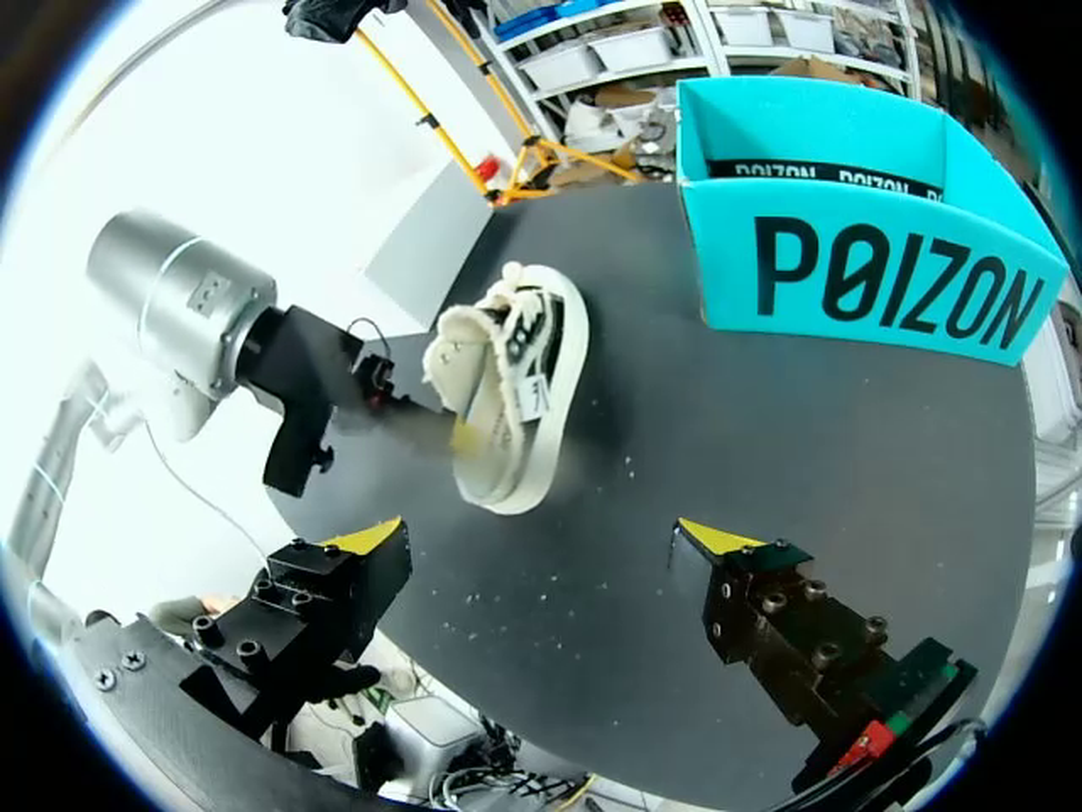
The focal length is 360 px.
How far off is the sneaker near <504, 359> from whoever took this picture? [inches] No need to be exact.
Roughly 11 inches
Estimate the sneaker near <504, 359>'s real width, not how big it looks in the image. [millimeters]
Roughly 133 millimeters
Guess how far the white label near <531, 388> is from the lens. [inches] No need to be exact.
Roughly 12 inches
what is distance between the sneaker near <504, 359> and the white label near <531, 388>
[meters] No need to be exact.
Roughly 0.04 meters
